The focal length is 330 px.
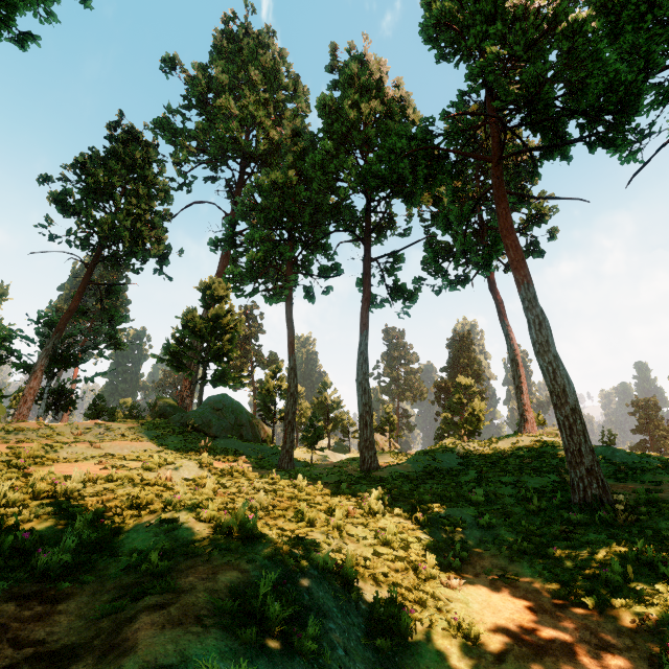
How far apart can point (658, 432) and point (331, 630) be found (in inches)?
2885

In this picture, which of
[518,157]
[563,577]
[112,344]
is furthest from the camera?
[112,344]

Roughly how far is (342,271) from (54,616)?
20.3 m

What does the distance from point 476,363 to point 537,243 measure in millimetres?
31729

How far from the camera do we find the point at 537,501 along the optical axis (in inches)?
442

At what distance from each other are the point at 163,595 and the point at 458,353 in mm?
58979

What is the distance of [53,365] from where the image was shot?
2758cm

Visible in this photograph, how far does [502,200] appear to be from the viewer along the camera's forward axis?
14.6 meters

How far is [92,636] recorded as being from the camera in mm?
3467

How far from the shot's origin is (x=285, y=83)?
1751 inches

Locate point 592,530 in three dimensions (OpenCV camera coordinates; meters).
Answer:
(6.60, 5.02, 8.56)

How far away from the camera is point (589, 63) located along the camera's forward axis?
1194 centimetres

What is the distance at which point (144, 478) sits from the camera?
336 inches

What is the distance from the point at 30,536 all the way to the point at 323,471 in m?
10.2

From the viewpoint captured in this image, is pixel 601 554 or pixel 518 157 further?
pixel 518 157

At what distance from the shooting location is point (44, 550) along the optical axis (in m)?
5.11

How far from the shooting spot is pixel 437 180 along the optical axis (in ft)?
62.4

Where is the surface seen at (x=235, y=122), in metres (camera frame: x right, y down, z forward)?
(-9.76, -20.92, 33.06)

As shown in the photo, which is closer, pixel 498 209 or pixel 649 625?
pixel 649 625

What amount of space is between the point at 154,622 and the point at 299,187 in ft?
62.5

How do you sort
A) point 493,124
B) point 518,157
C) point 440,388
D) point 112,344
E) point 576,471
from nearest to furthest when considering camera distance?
point 576,471 < point 493,124 < point 518,157 < point 112,344 < point 440,388

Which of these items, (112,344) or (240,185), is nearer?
(112,344)

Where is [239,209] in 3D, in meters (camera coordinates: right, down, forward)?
(-5.53, -7.30, 19.55)
